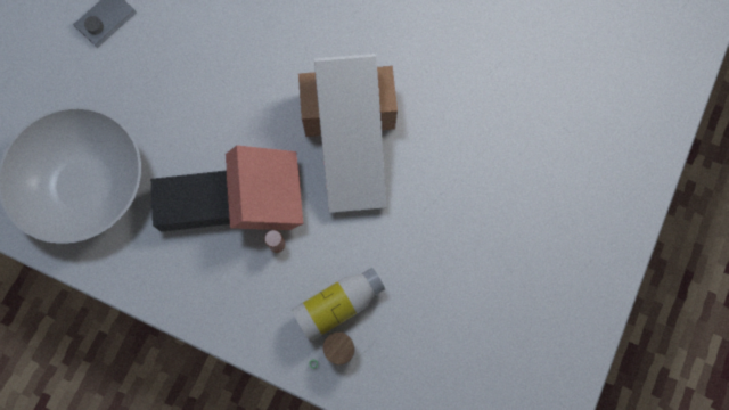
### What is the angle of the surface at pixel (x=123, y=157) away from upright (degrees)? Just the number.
49

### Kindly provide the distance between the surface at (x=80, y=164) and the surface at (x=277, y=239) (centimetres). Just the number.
27

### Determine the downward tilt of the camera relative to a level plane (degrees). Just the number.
76

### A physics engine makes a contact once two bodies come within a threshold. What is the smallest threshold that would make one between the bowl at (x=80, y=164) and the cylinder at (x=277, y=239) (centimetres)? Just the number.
16

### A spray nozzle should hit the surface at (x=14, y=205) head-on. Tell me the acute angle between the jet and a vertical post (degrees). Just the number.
64

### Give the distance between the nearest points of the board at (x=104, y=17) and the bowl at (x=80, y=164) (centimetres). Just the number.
11

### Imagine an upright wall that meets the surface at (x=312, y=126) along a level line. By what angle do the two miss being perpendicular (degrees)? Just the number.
90

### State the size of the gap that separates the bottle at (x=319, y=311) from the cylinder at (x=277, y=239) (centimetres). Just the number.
7

